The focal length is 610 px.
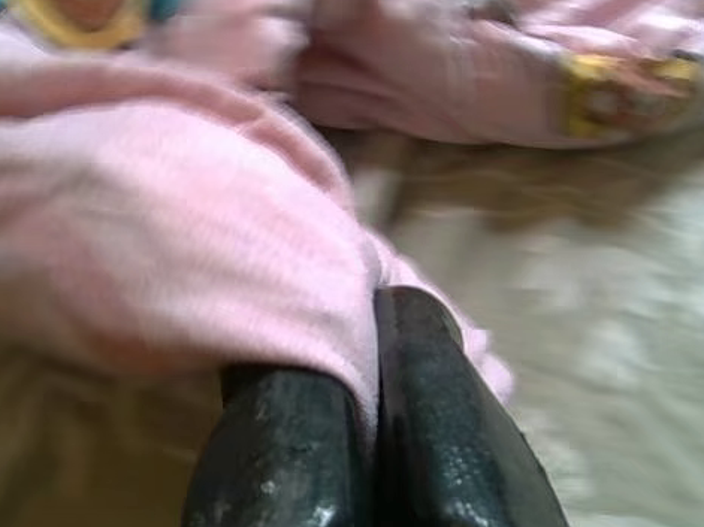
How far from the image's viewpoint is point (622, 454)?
25.2 cm

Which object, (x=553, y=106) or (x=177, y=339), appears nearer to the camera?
(x=177, y=339)

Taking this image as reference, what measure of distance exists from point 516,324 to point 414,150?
0.095m

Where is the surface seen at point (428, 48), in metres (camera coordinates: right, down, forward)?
(0.029, -0.085, 0.238)

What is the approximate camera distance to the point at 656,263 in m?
0.280

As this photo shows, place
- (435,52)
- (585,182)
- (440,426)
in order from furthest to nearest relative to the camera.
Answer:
1. (585,182)
2. (435,52)
3. (440,426)

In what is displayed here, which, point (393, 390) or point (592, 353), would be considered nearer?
point (393, 390)

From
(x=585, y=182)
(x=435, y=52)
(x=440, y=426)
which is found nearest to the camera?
(x=440, y=426)

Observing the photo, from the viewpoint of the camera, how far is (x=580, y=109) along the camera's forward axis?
250mm

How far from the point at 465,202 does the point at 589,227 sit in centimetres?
5.9

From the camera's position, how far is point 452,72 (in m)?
0.245

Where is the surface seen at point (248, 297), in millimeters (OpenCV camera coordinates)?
(-12, 4, 66)

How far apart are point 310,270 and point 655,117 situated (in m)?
0.235

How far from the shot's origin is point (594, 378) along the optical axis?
0.860ft

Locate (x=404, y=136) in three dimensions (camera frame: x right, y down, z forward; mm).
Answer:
(24, -59, 281)

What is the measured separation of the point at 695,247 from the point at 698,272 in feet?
0.041

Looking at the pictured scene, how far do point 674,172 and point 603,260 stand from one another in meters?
0.060

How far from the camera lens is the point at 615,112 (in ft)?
0.824

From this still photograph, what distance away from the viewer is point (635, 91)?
0.250 metres

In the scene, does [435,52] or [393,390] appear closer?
[393,390]

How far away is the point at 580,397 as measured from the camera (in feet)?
0.851

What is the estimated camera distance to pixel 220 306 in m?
0.066
